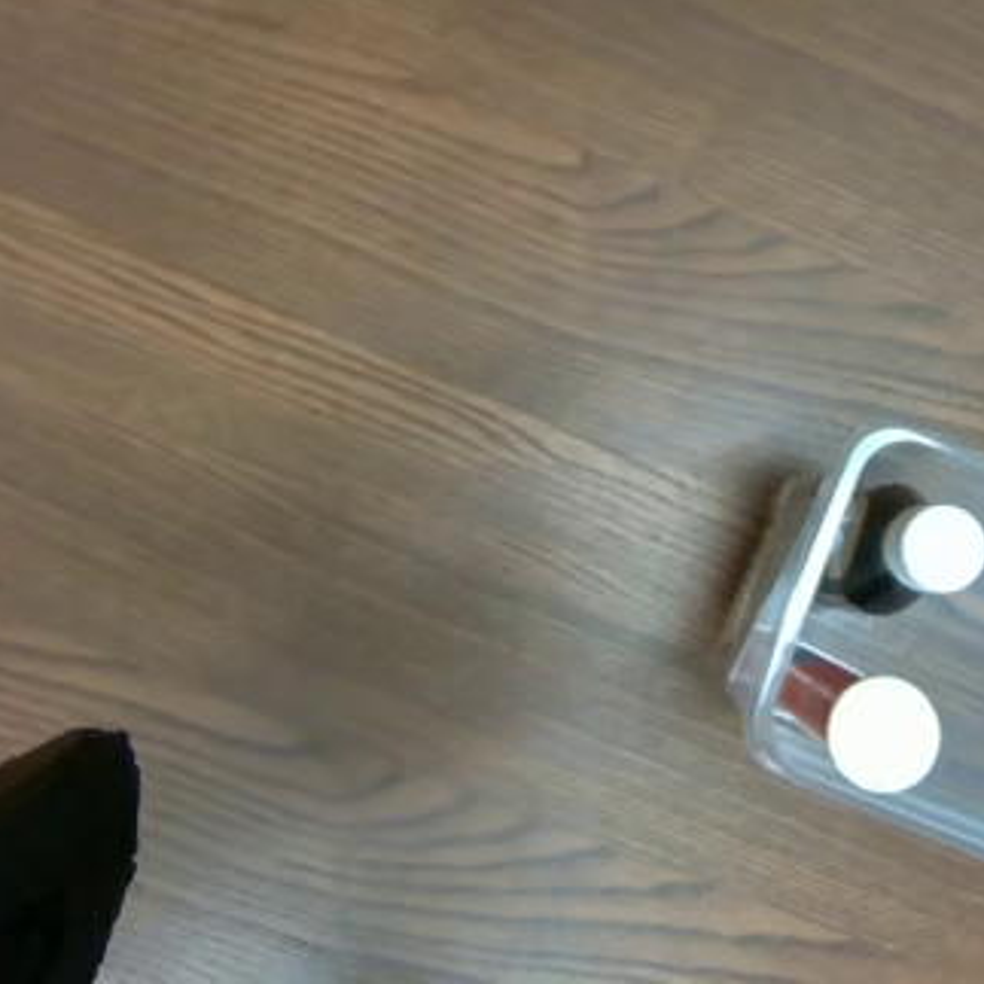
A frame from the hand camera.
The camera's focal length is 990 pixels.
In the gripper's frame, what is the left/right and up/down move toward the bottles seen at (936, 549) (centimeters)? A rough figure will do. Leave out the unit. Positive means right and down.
(+11, +11)

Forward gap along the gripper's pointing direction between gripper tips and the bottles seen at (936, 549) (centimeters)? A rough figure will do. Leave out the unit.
21

